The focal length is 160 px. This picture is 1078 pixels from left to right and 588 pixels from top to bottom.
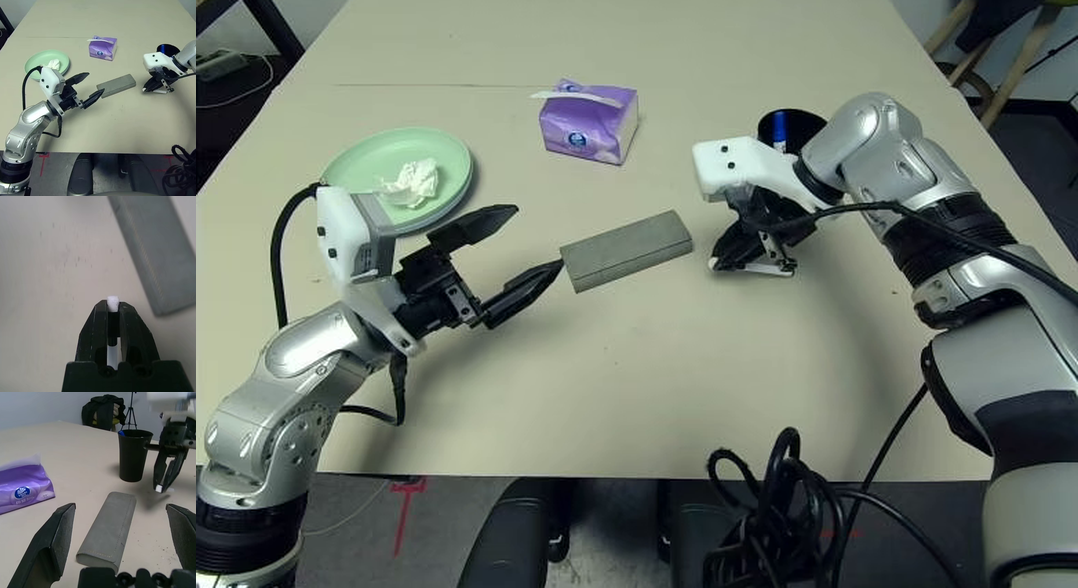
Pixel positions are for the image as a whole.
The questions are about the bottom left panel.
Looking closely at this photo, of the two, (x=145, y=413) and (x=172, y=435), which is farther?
(x=145, y=413)

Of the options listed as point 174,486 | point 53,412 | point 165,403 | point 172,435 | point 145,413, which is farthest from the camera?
point 145,413

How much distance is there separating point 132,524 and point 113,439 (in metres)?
0.536

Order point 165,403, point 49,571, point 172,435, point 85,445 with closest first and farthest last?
1. point 49,571
2. point 165,403
3. point 172,435
4. point 85,445

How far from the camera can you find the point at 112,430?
1.839m

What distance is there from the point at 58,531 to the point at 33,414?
1.550 metres

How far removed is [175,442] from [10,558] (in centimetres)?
30.6

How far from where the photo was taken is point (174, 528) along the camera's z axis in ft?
0.344

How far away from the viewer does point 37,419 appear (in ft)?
4.694

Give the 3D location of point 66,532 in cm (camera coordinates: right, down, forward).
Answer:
(-1.9, 2.6, 10.0)

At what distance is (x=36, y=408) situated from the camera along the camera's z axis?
4.538ft

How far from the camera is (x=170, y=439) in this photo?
0.862ft

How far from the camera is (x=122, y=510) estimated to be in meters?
0.276

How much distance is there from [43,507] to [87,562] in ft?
0.519

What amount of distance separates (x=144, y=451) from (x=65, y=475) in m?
0.217

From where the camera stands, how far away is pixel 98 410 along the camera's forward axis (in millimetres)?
1579

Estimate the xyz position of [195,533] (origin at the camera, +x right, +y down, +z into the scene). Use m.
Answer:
(0.050, 0.022, 0.080)

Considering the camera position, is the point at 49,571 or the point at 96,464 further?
the point at 96,464

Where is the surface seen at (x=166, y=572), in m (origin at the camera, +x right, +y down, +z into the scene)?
(0.089, 0.109, 0.204)

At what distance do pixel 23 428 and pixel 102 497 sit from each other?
0.830 meters

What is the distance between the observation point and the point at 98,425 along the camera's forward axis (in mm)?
1620

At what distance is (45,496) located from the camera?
337 millimetres
